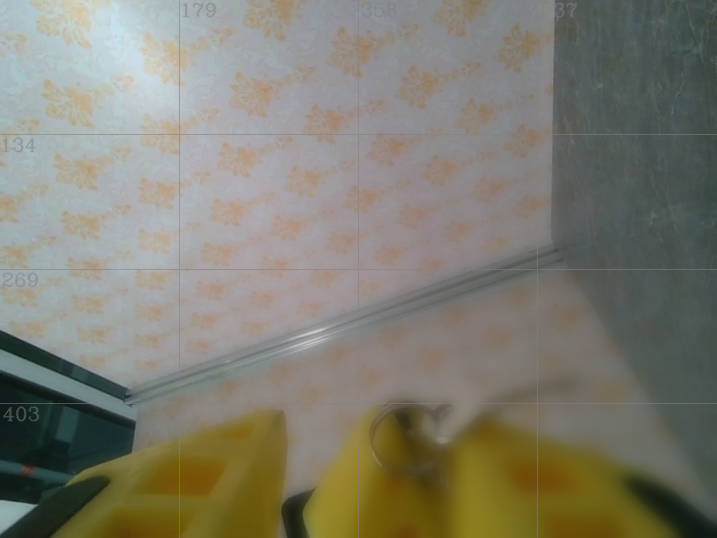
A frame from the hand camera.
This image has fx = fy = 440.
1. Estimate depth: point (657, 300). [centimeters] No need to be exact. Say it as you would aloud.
Forty-seven centimetres.
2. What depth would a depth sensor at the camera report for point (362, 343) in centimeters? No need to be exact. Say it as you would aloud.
Eighty-seven centimetres.
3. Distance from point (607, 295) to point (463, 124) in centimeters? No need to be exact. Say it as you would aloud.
Thirty-one centimetres.
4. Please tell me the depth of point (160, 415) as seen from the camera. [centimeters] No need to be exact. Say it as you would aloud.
Ninety-three centimetres.
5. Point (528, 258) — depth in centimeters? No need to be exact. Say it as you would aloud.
Eighty-two centimetres.
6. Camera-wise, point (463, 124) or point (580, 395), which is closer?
Point (463, 124).
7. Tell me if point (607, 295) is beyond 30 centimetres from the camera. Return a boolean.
True
